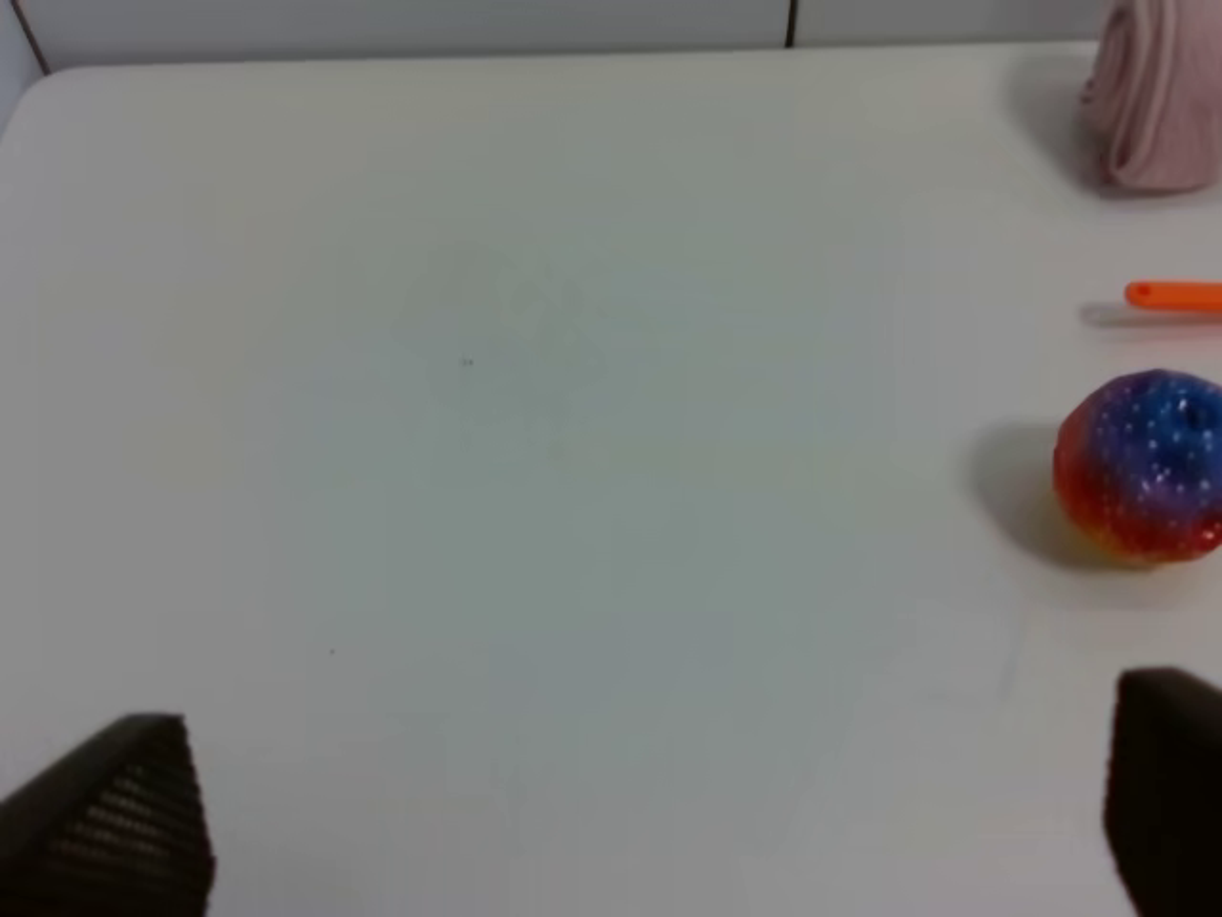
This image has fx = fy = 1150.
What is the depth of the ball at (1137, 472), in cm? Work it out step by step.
Actual span: about 6.7 cm
Edge pixels: (1137, 373), (1137, 560)
Apparent span = 560 - 373 = 187 px
Distance from the camera = focal length * actual span / apparent span = 1150 * 6.7 / 187 = 41.2 cm
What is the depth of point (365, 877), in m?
0.358
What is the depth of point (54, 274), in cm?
51.7
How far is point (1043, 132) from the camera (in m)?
0.591
